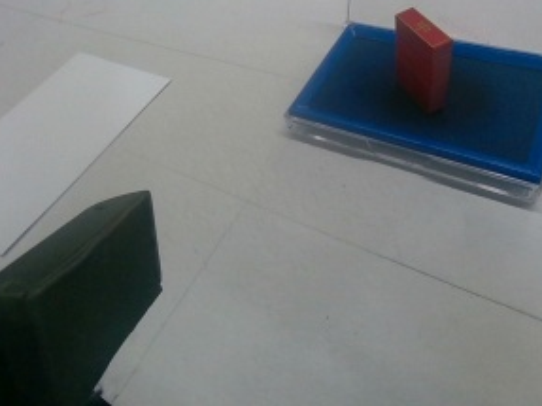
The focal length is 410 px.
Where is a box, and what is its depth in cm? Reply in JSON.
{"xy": [510, 2], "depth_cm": 27.8}
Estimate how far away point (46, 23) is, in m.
0.365
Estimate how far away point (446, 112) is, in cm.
21.4
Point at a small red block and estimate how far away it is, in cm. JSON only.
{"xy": [423, 44], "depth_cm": 19.0}
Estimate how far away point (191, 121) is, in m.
0.263
